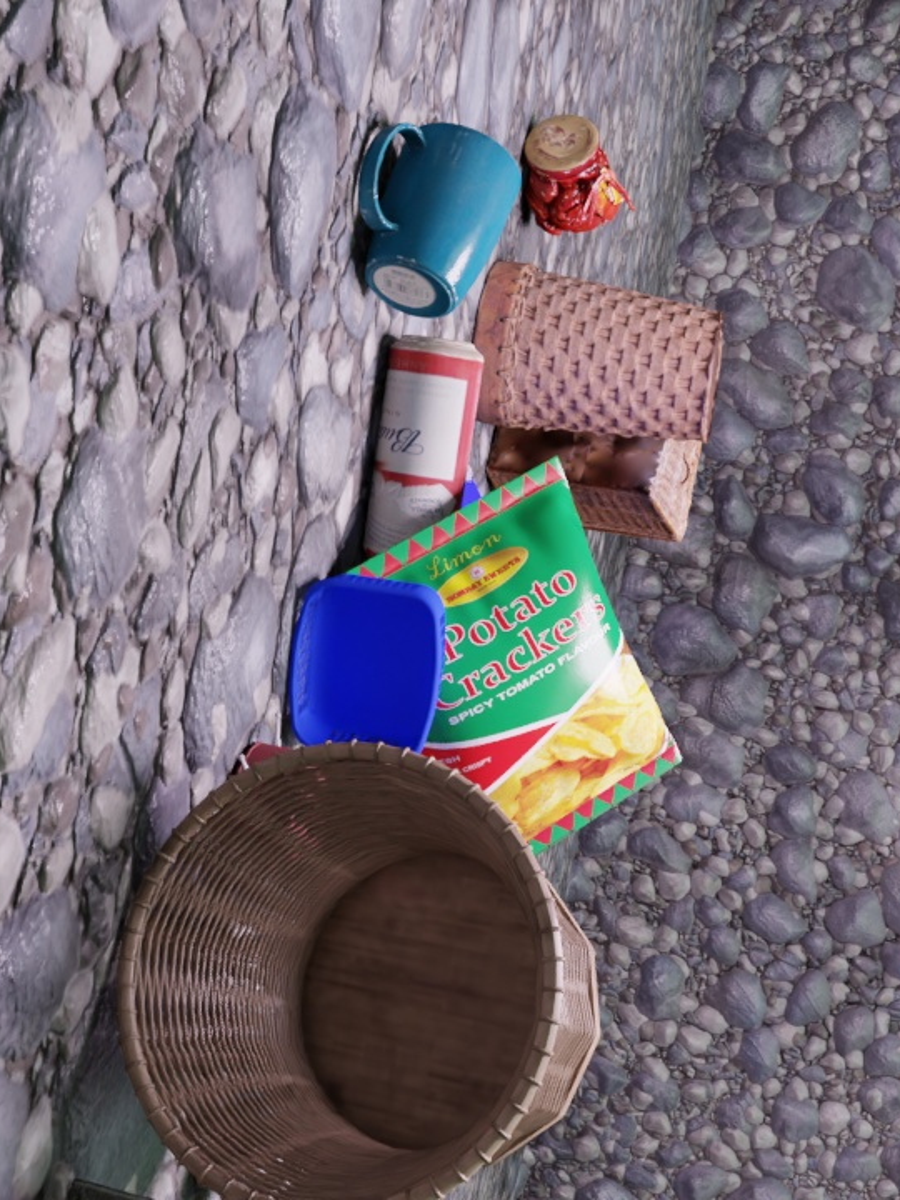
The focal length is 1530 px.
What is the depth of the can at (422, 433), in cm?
108.4
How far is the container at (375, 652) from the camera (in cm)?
98.9
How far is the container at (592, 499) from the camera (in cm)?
152.1
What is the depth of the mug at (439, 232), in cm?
97.8
